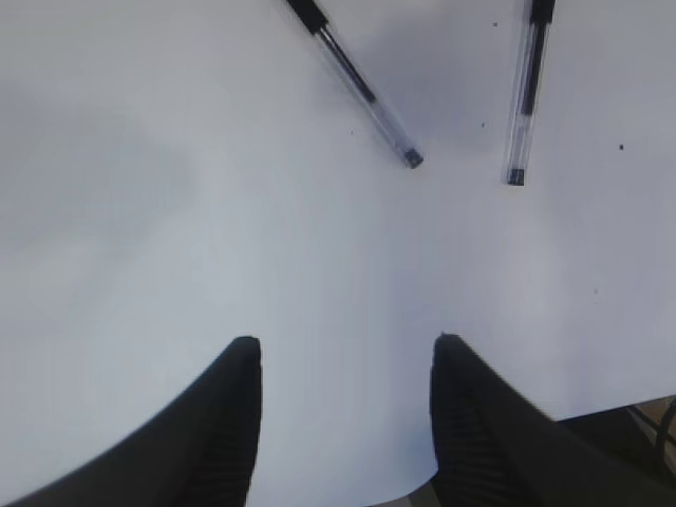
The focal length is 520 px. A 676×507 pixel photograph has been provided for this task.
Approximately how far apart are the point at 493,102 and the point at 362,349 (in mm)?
148

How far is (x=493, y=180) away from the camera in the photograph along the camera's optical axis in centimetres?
27.8

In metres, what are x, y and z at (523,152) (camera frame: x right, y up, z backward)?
(0.098, 0.044, -0.277)

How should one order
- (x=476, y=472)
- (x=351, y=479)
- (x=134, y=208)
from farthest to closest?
(x=351, y=479)
(x=134, y=208)
(x=476, y=472)

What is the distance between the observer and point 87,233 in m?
0.263

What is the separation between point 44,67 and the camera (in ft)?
0.827

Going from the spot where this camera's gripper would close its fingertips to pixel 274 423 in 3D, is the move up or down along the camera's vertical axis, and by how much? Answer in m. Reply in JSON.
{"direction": "down", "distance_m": 0.069}

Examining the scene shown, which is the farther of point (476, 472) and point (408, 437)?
point (408, 437)

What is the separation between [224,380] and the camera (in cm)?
9.4

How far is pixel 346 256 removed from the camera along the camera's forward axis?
0.275 meters

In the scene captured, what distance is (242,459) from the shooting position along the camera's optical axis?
3.92 inches

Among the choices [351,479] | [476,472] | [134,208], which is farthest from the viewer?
[351,479]

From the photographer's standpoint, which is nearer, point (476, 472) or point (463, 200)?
point (476, 472)

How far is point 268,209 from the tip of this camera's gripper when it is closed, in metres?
0.160

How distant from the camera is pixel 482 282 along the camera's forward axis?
283 mm

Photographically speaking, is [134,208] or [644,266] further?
[644,266]

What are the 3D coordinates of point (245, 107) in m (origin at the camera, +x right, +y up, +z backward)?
(-0.047, 0.065, -0.263)

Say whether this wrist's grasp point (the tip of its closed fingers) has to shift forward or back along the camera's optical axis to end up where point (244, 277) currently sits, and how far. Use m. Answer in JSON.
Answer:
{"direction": "forward", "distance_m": 0.152}

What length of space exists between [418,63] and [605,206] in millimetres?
128

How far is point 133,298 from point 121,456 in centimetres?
21.1

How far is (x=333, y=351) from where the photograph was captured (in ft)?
0.919

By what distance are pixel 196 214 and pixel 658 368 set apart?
26.9 centimetres

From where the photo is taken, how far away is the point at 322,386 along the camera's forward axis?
0.923ft

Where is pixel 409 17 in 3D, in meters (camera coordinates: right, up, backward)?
(0.036, 0.111, -0.265)

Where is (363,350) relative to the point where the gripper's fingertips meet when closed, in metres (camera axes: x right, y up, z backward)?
(0.012, -0.030, -0.161)

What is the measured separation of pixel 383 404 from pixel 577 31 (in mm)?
223

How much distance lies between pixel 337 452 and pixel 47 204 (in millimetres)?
198
